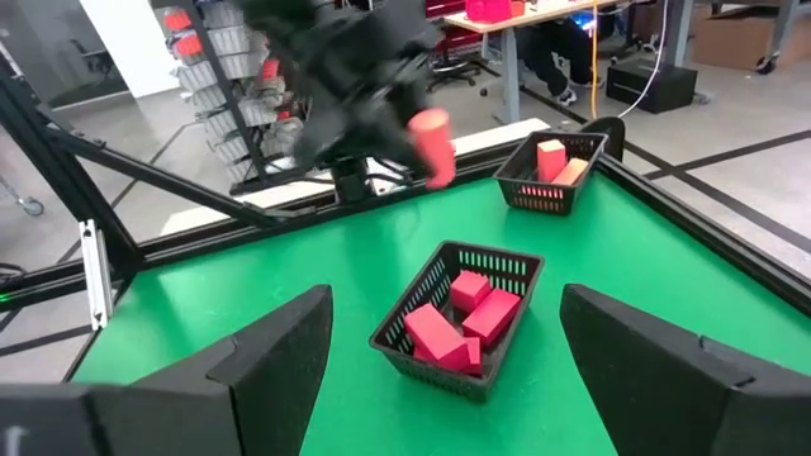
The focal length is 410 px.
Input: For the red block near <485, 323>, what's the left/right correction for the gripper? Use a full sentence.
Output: Measured left/right from the fingertips, the red block near <485, 323> sits 6.3 centimetres to the right.
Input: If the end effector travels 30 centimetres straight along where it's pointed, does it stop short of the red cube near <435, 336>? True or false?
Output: false
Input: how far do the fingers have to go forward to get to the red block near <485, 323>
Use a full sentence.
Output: Moving straight along its axis, the tool tip reaches the level of the red block near <485, 323> after 23.6 centimetres.
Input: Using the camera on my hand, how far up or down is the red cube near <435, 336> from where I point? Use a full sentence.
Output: The TCP, moving up or down in the tool frame to center on the red cube near <435, 336>, needs to go 15.2 centimetres down.
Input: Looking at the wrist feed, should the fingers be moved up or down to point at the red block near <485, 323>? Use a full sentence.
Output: The gripper, to aim squarely at the red block near <485, 323>, must move in the image down.
